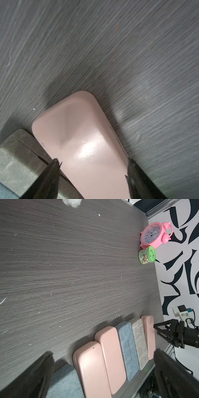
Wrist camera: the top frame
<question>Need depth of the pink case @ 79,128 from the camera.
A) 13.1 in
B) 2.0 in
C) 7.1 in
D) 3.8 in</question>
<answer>D</answer>
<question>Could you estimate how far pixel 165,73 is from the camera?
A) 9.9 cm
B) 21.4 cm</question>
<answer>A</answer>
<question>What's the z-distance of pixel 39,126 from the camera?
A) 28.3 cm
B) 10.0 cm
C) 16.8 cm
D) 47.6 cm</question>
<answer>B</answer>
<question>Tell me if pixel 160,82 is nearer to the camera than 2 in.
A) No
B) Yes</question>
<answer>A</answer>
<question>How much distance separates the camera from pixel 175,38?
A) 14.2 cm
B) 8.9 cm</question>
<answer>B</answer>
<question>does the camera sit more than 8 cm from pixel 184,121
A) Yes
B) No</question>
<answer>A</answer>
